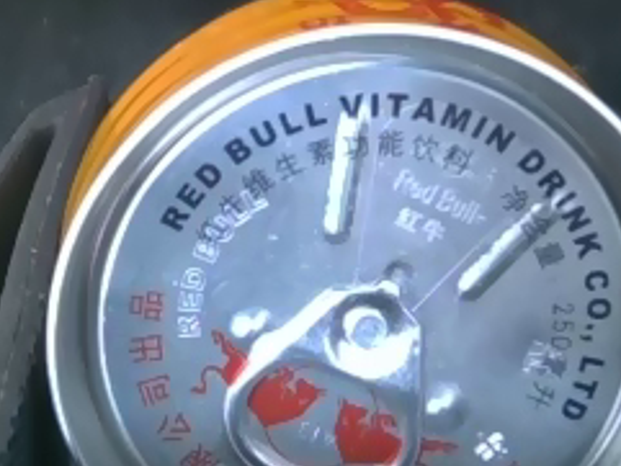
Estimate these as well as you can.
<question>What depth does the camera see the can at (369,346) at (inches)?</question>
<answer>3.5 inches.</answer>
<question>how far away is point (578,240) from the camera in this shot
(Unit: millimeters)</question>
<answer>89 millimeters.</answer>
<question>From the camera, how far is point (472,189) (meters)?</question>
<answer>0.087 meters.</answer>
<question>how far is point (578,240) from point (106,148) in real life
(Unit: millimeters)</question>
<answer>52 millimeters.</answer>
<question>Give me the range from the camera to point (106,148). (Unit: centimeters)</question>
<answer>9.2 centimeters.</answer>
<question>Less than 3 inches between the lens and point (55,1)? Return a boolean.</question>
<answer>False</answer>
